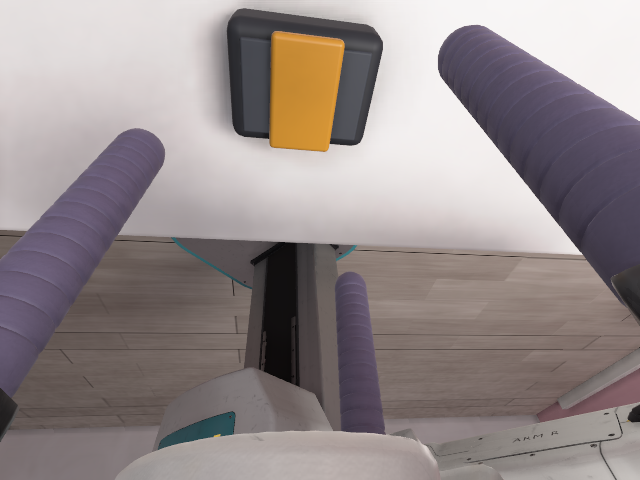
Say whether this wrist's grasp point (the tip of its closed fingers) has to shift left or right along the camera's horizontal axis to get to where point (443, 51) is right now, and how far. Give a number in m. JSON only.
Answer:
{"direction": "right", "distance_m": 0.038}

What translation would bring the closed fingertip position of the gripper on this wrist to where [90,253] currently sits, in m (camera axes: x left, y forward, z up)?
(0.056, -0.055, -0.030)

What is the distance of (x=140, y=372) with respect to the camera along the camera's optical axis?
2136 mm

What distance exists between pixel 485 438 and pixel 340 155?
30.9cm

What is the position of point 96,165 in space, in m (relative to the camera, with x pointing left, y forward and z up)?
(0.067, 0.099, 0.022)

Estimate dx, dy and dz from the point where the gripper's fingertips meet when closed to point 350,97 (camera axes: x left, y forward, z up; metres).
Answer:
(-0.021, 0.063, 0.061)

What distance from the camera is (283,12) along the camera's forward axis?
201 millimetres

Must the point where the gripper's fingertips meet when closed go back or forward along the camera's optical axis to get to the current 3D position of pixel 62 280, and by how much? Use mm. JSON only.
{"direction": "back", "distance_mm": 64}

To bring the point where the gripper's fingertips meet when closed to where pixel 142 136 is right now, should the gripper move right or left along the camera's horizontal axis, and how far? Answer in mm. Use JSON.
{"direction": "left", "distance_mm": 60}

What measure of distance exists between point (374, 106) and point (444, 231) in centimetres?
15.9

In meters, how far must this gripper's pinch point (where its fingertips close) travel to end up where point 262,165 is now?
0.147

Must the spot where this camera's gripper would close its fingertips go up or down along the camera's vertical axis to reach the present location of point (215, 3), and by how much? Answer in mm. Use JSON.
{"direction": "up", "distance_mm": 114}

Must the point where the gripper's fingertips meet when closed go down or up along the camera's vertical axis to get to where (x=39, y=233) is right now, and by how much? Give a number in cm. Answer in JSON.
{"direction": "down", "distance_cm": 2.5}

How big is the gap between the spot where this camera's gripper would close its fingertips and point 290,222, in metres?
0.183

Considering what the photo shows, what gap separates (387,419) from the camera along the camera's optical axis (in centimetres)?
310.2

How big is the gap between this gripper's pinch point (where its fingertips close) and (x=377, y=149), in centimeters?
14.9

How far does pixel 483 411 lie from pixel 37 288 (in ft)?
12.532

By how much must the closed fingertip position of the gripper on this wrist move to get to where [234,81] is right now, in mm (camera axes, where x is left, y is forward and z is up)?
(49, 57, 68)

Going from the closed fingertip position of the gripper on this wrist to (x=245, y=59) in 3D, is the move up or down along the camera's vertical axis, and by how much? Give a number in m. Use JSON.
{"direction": "up", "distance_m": 0.074}

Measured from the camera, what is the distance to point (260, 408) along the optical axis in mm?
482
